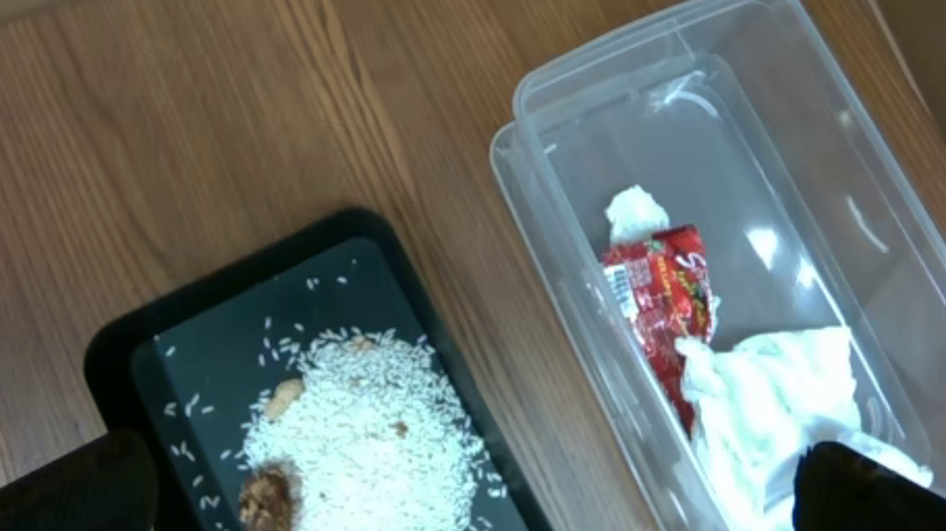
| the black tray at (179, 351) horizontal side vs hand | Left |
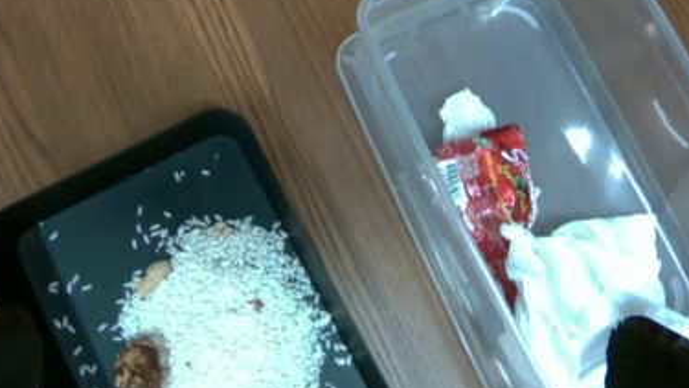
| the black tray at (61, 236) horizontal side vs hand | Left |
